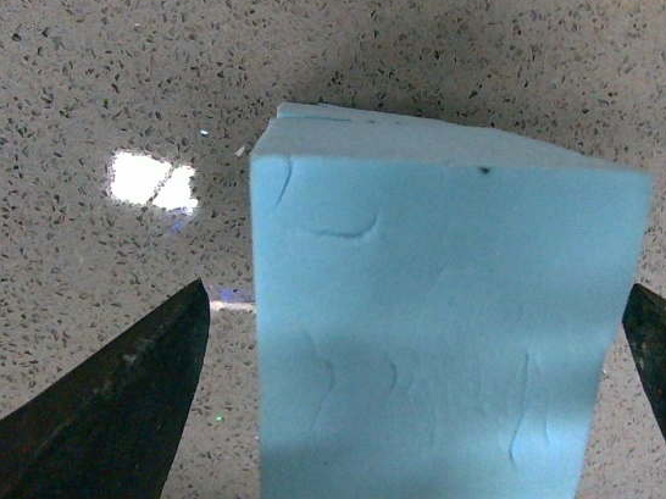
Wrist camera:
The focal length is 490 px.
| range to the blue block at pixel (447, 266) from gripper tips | 30 millimetres. |
